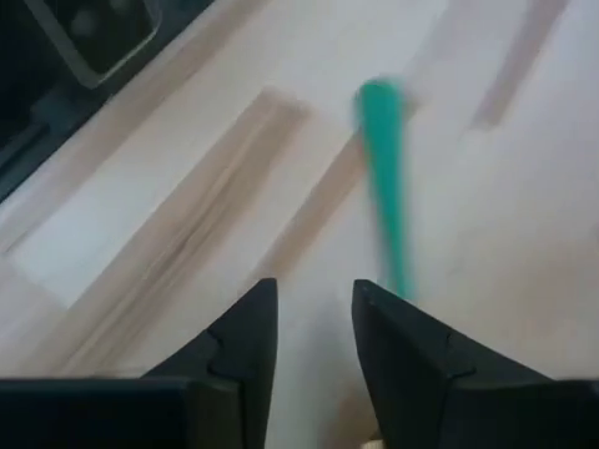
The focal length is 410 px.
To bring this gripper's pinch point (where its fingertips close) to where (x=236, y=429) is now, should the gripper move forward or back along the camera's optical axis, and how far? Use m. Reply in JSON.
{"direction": "back", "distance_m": 0.055}

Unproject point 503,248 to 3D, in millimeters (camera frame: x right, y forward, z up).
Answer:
(69, 141, -8)

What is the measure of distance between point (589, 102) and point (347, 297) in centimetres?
12.2

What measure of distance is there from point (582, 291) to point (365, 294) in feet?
0.28

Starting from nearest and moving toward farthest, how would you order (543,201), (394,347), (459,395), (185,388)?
(185,388) → (459,395) → (394,347) → (543,201)

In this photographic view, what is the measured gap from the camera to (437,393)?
0.06 meters

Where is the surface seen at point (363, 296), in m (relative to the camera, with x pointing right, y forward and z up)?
(0.015, 0.096, -0.017)

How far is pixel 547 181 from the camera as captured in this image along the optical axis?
150mm

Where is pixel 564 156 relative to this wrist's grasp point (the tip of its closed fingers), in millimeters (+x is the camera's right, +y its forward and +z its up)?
(93, 44, 44)

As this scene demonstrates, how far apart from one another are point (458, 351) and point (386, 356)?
0.02m

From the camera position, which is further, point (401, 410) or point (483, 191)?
point (483, 191)

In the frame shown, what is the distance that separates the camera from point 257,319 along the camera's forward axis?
0.08 meters

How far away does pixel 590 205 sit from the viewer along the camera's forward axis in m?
0.14

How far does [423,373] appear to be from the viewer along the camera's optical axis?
0.07 m

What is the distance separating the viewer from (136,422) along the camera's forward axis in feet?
0.12

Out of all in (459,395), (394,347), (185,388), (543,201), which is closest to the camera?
(185,388)

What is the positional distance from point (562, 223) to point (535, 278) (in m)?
0.02

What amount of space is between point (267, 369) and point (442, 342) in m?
0.04

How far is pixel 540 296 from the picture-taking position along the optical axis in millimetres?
134

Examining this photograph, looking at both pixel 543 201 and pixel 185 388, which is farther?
pixel 543 201

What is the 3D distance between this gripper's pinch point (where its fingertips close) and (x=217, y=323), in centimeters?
3.9

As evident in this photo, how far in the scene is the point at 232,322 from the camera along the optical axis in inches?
3.03

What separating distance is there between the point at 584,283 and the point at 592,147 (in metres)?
0.05

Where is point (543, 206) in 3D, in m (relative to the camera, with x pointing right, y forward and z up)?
(0.085, 0.146, 0.006)

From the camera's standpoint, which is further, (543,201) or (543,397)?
(543,201)

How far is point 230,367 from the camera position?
0.198 ft

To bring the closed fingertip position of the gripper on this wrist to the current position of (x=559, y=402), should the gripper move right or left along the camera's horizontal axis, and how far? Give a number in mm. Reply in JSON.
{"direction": "right", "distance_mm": 20}
